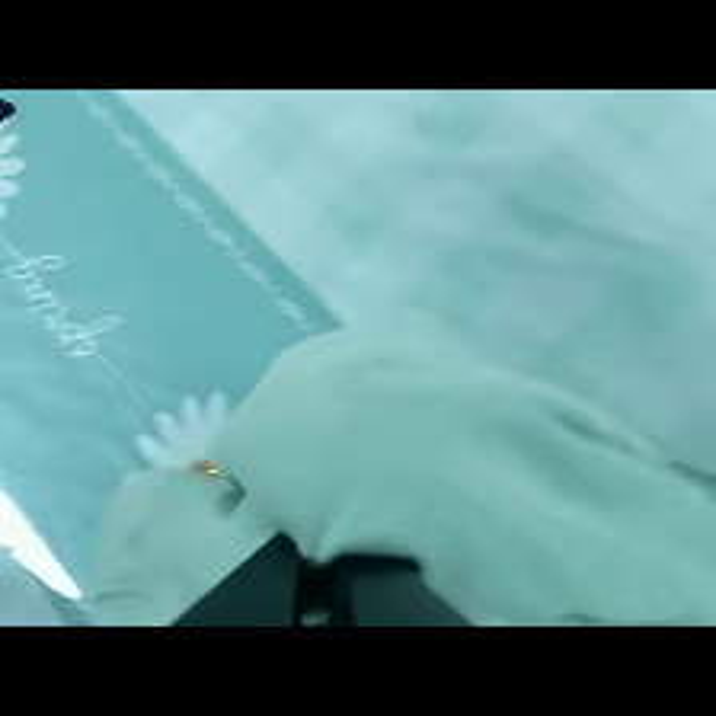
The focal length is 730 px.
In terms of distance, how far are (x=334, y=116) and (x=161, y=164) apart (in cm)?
12.8

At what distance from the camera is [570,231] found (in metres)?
0.42

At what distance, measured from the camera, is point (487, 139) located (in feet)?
1.48

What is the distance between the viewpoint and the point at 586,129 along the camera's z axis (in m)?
0.43

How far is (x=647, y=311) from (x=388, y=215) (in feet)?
0.54

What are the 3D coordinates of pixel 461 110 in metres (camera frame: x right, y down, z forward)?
(0.094, -0.180, 0.459)

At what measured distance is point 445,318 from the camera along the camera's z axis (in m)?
0.44

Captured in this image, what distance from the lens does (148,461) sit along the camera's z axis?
0.48 metres

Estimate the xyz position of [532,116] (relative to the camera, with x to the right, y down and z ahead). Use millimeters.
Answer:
(134, -170, 443)

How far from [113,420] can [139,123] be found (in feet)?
0.72

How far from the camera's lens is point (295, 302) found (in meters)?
0.47

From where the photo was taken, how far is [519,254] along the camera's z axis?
1.420 feet

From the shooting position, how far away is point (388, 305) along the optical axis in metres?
0.45

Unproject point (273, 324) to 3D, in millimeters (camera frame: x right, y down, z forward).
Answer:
(-24, -48, 474)

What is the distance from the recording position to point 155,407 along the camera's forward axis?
489 mm

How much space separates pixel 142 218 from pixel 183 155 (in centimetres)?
5.4

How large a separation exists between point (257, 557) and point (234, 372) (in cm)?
31.9

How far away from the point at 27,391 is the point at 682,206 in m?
0.43
